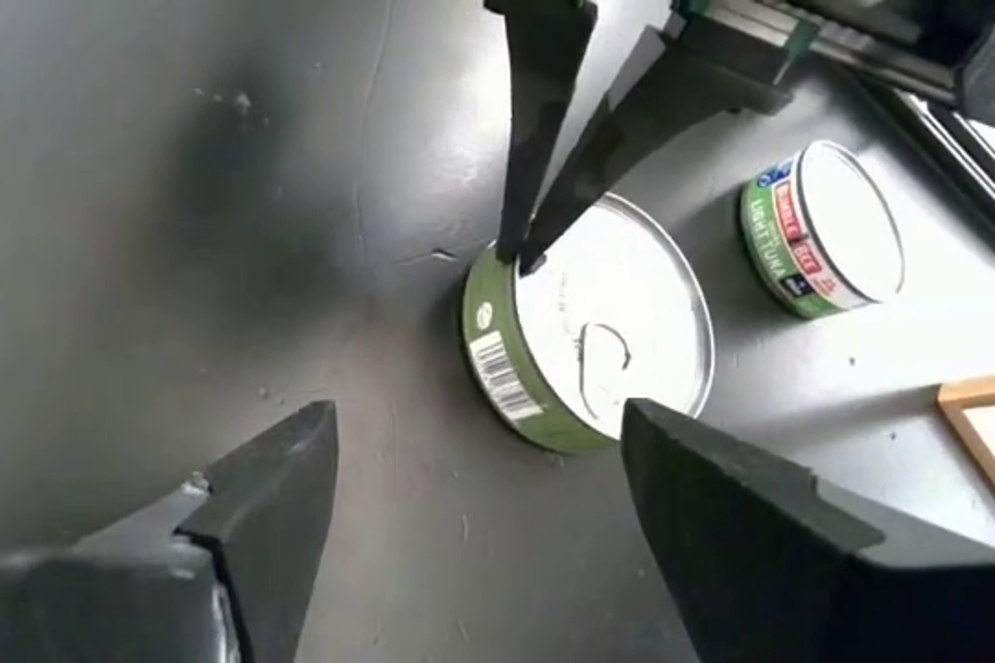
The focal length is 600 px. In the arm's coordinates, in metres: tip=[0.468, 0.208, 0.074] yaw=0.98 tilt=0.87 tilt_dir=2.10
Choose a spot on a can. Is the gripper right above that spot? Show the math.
Can: pixel (586, 332)
Spot straight below the gripper: (336, 481)
Gap right in the picture ≈ 0.068 m
Gap up in the picture ≈ 0.047 m
Picture right, in the arm's axes = (cos(yaw), sin(yaw)) = (cos(0.98), sin(0.98)) = (0.557, 0.830)
Picture up, in the arm's axes = (-sin(yaw), cos(yaw)) = (-0.830, 0.557)
Move = gap right · picture right + gap up · picture up = 0.068 · (0.557, 0.830) + 0.047 · (-0.830, 0.557) = (-0.001, 0.083) m
New position = tip + move = (0.468, 0.208) + (-0.001, 0.083) = (0.467, 0.291) m
Distance to move = √((-0.001)² + 0.083²) = 0.083 m
Lined up (within 0.02 m)? 0.083 ≥ 0.02, so no
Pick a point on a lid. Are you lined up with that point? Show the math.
Lid: pixel (852, 223)
Spot straight below the gripper: (336, 481)
Gap right in the picture ≈ 0.246 m
Gap up in the picture ≈ 0.137 m
Picture right, in the arm's axes = (cos(yaw), sin(yaw)) = (cos(0.98), sin(0.98)) = (0.557, 0.830)
Picture up, in the arm's axes = (-sin(yaw), cos(yaw)) = (-0.830, 0.557)
Move = gap right · picture right + gap up · picture up = 0.246 · (0.557, 0.830) + 0.137 · (-0.830, 0.557) = (0.023, 0.280) m
New position = tip + move = (0.468, 0.208) + (0.023, 0.280) = (0.491, 0.488) m
Distance to move = √(0.023² + 0.280²) = 0.281 m
Lined up (within 0.02 m)? 0.281 ≥ 0.02, so no
